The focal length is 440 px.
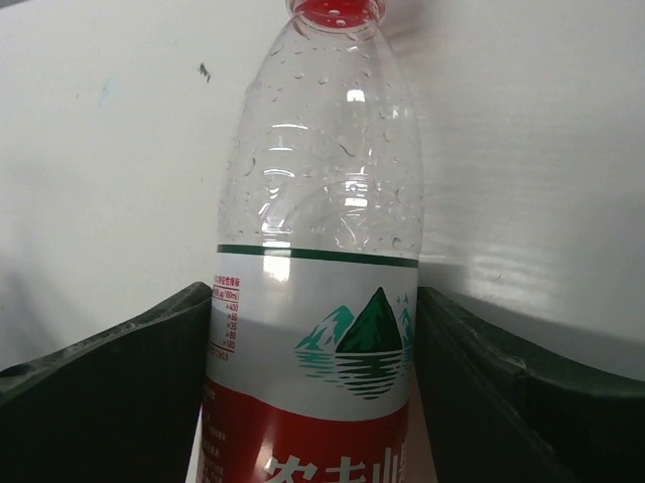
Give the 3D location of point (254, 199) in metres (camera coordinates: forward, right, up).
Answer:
(0.117, -0.018, 0.011)

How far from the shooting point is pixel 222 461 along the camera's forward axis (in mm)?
104

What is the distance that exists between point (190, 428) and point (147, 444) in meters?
0.031

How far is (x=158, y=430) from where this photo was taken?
0.317 ft

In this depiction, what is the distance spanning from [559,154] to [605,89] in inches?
0.88

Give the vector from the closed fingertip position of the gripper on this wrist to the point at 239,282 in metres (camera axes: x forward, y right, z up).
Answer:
(-0.039, -0.018, 0.007)

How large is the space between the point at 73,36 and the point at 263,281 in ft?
0.910

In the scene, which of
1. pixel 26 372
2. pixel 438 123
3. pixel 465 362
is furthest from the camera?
pixel 438 123

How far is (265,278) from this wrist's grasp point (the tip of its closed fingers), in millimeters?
45

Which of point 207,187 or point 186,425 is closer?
point 186,425

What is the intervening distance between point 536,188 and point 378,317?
0.071 meters

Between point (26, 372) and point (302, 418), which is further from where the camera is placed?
point (302, 418)

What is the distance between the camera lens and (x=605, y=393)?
0.052 m

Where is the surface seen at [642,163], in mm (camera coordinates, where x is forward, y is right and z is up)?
(123, 91, 22)

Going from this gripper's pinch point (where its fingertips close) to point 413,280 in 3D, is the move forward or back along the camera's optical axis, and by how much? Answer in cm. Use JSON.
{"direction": "back", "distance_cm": 3.1}

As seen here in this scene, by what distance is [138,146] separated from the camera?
0.783 ft

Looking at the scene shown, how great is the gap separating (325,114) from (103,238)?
18.5cm

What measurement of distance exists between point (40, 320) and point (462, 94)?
0.276m

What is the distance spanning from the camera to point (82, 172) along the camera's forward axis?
264 mm

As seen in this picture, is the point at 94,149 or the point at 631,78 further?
the point at 94,149

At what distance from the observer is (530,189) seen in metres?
0.137

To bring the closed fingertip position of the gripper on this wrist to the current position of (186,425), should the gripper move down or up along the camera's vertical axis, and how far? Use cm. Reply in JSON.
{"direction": "down", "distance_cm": 3.2}

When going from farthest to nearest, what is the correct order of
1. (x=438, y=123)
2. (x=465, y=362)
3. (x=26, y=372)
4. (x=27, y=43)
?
(x=27, y=43), (x=438, y=123), (x=465, y=362), (x=26, y=372)

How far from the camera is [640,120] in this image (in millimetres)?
124

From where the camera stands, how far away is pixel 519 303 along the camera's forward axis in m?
0.135

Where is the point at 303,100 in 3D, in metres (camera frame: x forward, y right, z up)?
(0.118, -0.005, 0.039)

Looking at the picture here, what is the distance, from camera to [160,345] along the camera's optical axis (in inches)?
3.85
